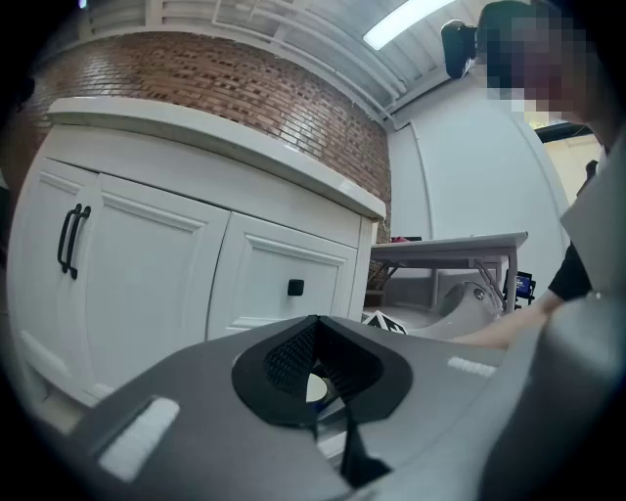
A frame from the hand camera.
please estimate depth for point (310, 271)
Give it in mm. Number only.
296
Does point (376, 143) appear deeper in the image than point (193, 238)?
yes
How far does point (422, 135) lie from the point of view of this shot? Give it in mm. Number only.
1342
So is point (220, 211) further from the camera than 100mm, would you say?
yes
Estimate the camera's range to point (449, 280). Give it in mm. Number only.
814
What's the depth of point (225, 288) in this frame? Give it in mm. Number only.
213
